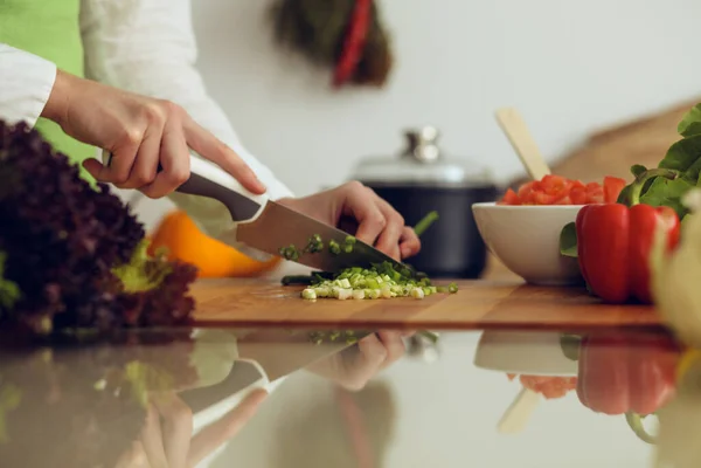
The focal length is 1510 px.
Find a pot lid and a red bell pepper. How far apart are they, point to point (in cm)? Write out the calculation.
Pot lid: pixel (421, 164), depth: about 190.3 cm
Red bell pepper: pixel (622, 245), depth: about 130.1 cm
Gap in the image plane: about 17.4 cm
Depth gap = 190.3 - 130.1 = 60.2 cm
Straight-line distance = sqrt(gap in the image plane^2 + depth gap^2) = sqrt(17.4^2 + 60.2^2) = 62.7 cm
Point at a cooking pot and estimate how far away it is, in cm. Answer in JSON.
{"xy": [438, 194], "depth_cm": 177.6}
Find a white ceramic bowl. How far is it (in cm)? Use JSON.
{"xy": [529, 240], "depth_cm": 145.3}
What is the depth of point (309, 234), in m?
1.388
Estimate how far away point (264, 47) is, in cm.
252.0
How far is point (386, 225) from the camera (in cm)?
149.4
